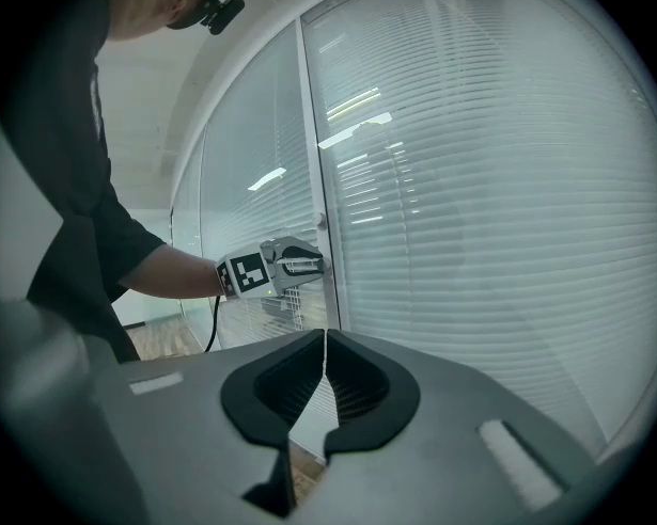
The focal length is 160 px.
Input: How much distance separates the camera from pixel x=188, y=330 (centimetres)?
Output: About 155.4 cm
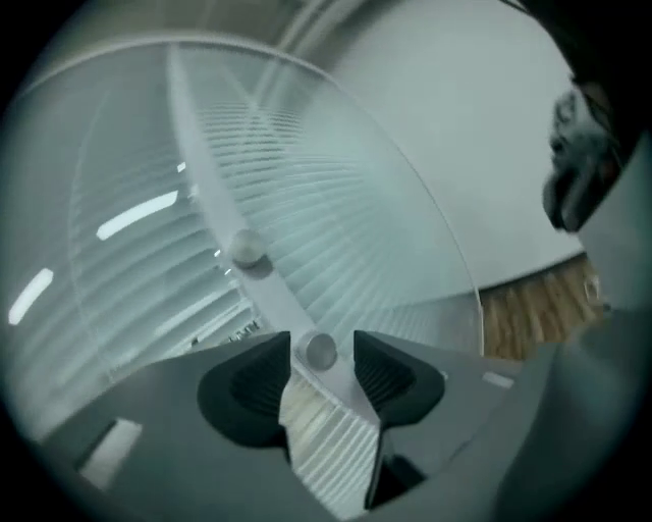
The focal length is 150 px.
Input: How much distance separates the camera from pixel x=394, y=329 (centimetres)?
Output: About 25.4 cm
